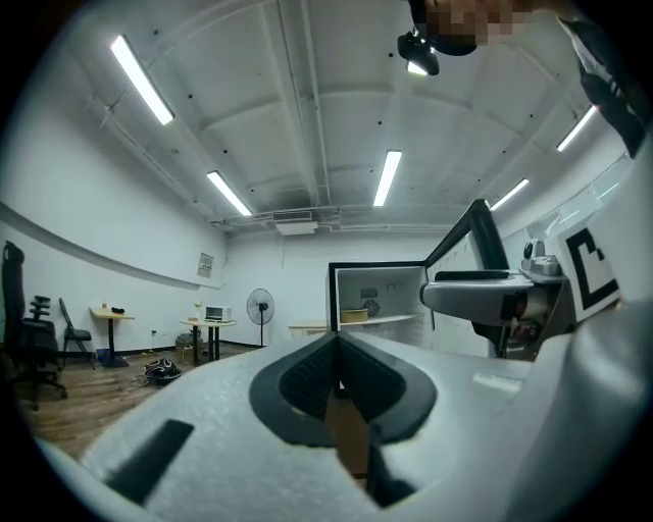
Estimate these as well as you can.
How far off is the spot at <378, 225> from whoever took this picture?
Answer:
3.31 m
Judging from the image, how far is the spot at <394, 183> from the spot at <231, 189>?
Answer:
3.28 m
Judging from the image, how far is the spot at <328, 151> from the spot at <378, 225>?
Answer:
1.84 m
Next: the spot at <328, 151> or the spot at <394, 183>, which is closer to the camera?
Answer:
The spot at <328, 151>
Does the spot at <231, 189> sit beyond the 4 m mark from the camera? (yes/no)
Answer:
No
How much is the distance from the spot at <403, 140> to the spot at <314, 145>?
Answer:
1.53 m
